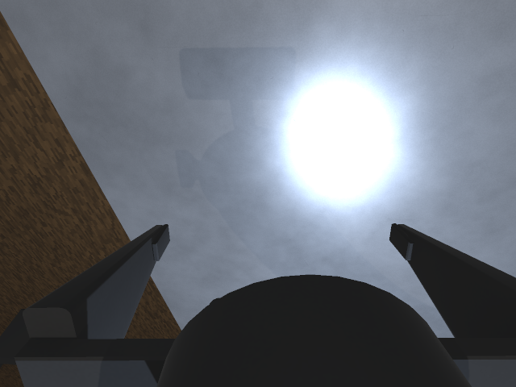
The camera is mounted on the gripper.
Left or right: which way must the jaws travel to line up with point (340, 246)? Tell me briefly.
To reach point (340, 246), the hand has to go right.
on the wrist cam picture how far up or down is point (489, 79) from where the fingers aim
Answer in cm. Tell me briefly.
Relative to where the jaws point in the wrist view, point (489, 79) is 6.4 cm up.
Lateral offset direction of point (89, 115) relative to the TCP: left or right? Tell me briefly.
For alignment with point (89, 115), the direction of travel is left.
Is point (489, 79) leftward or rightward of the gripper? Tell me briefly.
Relative to the end effector, point (489, 79) falls on the right.
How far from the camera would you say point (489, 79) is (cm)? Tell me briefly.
The estimated depth of point (489, 79) from the camera is 21.6 cm.
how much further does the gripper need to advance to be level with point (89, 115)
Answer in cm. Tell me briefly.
The remaining forward travel before the fingers are even with point (89, 115) is 15.6 cm.
